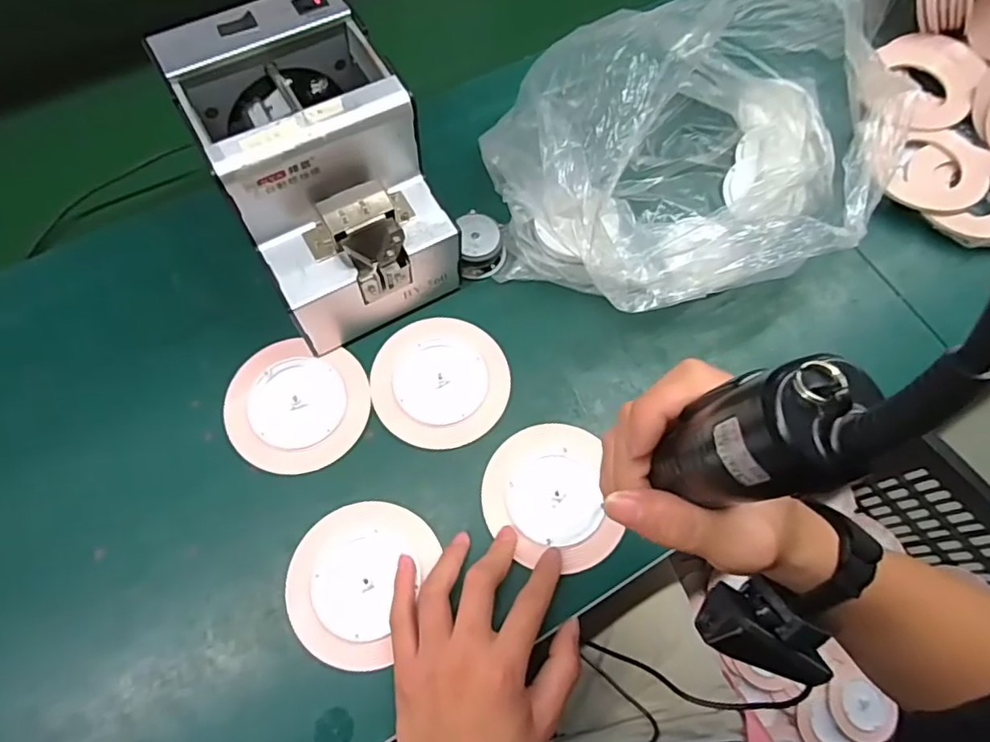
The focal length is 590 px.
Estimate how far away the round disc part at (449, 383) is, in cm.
43.8
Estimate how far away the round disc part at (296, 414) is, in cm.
42.5
